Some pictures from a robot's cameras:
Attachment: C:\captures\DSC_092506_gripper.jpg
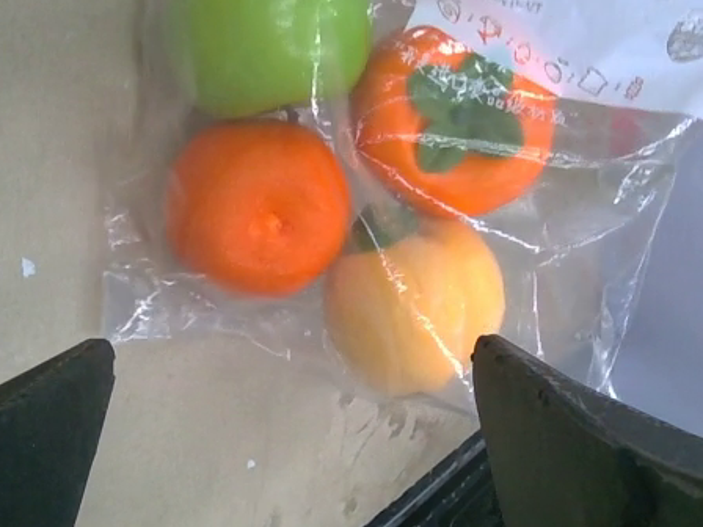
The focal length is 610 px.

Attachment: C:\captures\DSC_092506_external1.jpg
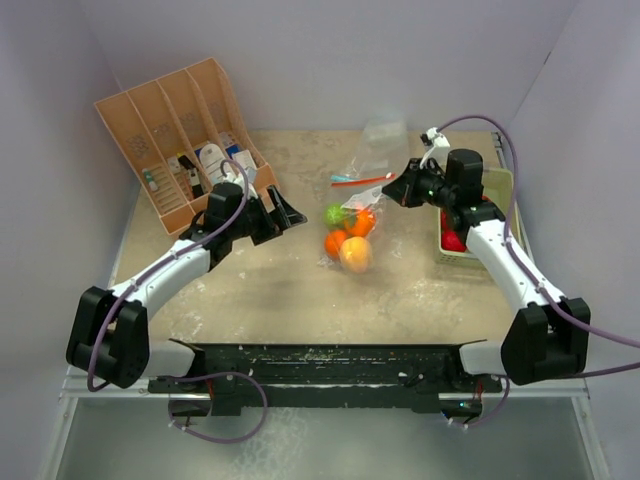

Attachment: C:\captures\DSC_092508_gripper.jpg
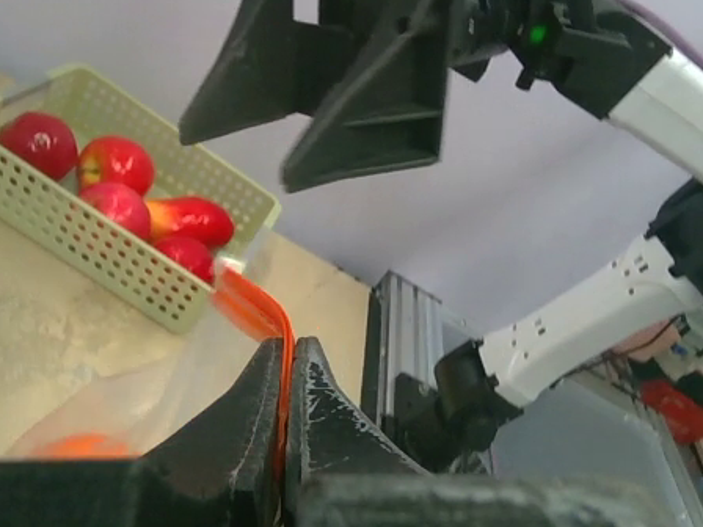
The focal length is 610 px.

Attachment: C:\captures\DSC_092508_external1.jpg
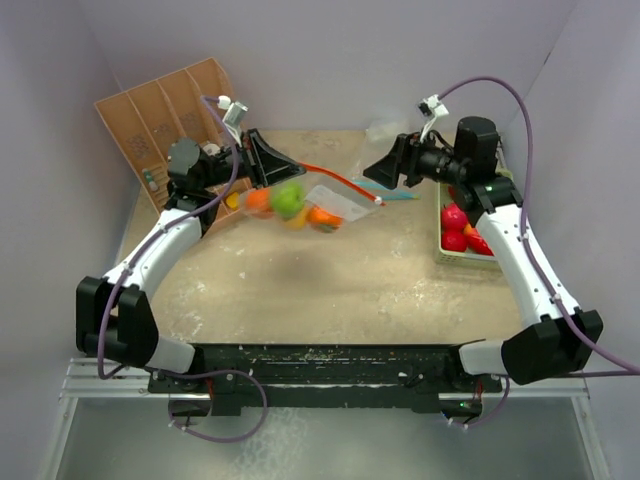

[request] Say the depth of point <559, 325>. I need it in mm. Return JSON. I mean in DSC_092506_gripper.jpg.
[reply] {"estimate_mm": 646}
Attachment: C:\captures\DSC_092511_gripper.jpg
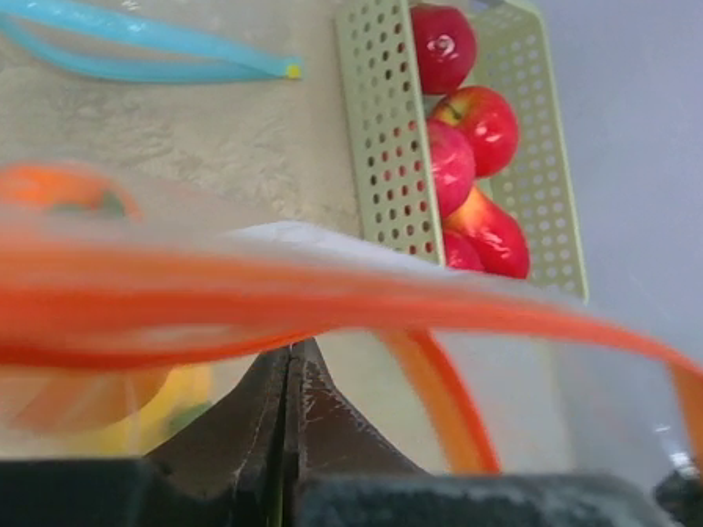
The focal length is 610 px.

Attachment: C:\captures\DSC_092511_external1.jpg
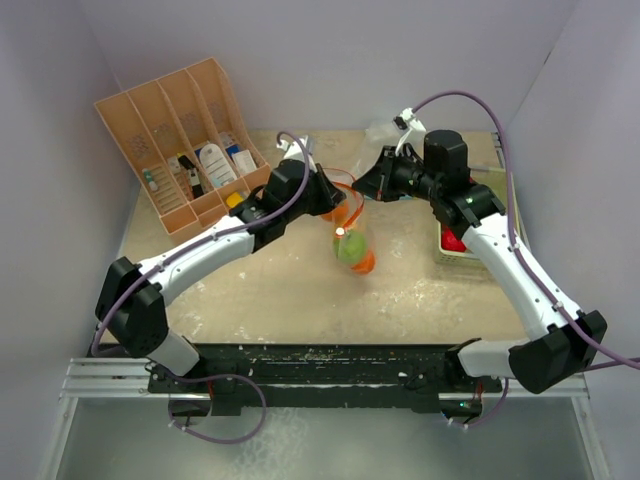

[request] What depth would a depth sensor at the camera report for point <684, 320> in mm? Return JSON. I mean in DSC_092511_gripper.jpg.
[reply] {"estimate_mm": 611}
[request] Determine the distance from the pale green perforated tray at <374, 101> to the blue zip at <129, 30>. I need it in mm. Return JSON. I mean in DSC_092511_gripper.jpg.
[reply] {"estimate_mm": 220}
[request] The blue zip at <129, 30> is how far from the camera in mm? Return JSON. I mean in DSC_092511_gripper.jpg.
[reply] {"estimate_mm": 294}
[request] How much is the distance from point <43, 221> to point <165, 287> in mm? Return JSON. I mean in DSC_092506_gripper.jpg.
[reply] {"estimate_mm": 63}
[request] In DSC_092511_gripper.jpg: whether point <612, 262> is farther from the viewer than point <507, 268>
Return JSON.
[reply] {"estimate": true}
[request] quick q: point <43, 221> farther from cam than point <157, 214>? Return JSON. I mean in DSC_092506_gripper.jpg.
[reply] {"estimate": false}
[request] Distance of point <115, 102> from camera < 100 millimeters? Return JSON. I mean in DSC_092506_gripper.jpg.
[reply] {"estimate": false}
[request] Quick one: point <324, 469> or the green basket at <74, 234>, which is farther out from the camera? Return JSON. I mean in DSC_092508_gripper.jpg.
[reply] {"estimate": "green basket at <74, 234>"}
